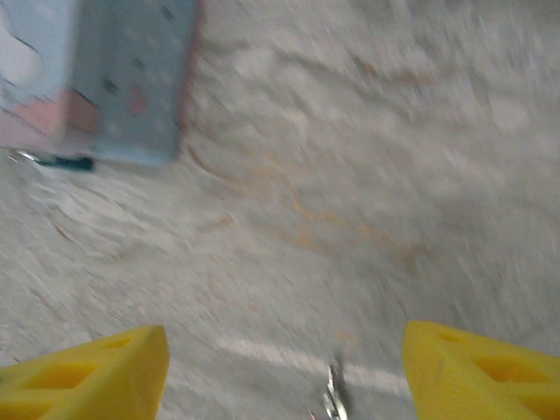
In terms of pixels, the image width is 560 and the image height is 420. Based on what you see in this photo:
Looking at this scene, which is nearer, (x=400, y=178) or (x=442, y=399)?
(x=442, y=399)

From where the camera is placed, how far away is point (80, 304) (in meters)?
0.240

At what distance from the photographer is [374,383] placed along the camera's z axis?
15.6cm

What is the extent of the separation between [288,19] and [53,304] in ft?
0.833

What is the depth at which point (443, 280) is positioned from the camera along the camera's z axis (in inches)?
5.67

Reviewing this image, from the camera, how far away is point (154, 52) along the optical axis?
0.566 ft

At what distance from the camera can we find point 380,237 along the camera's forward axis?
156mm

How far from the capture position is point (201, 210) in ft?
0.649

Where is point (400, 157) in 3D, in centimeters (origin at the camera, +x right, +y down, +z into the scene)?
(5.3, -2.4, 15.3)

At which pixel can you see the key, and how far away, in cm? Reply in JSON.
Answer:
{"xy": [332, 398], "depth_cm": 16.4}

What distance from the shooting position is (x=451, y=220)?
0.144 meters

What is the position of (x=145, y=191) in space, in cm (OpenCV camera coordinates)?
(-8.6, -1.2, 21.6)

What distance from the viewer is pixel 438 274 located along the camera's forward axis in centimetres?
14.5

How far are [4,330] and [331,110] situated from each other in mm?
311

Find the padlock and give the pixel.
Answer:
[66, 163]

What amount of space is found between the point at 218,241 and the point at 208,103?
7.9 cm

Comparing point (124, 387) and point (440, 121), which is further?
point (440, 121)
